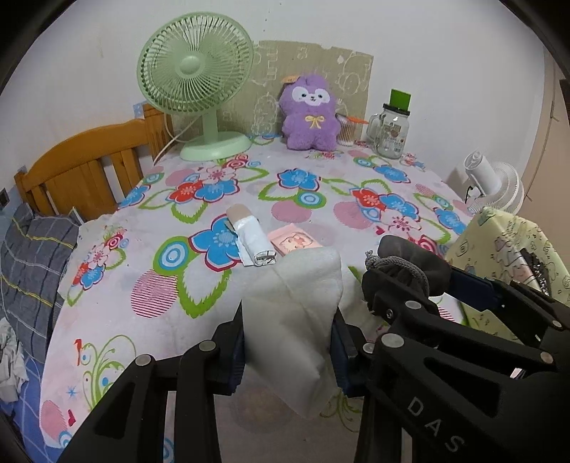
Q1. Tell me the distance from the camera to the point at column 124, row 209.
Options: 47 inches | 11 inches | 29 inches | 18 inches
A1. 11 inches

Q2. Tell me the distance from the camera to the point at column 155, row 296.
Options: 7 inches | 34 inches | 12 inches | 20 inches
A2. 7 inches

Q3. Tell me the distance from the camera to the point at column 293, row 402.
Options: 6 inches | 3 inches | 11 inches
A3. 3 inches

